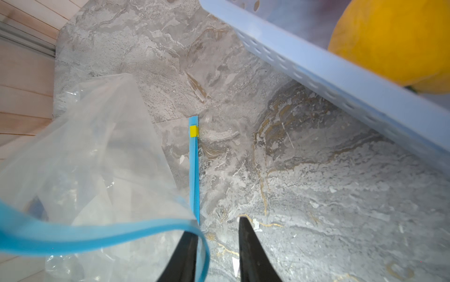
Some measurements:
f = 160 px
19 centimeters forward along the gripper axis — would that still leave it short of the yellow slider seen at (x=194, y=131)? No
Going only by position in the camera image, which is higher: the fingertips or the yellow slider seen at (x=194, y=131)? The yellow slider seen at (x=194, y=131)
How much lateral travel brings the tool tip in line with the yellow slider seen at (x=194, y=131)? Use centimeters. left: 3.1
